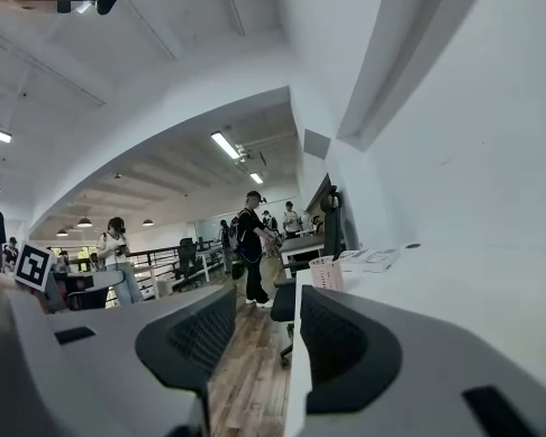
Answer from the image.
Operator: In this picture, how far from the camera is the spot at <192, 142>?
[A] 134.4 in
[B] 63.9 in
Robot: A
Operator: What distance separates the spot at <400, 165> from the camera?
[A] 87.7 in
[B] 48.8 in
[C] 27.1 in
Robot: C
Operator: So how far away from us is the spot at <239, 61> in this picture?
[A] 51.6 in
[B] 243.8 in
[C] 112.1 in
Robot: A
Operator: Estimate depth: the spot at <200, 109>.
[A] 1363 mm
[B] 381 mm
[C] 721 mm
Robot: A
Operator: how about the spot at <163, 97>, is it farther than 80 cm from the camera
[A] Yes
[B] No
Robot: A
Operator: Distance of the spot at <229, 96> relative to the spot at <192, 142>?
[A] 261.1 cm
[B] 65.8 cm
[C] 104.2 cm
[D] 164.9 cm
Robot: A
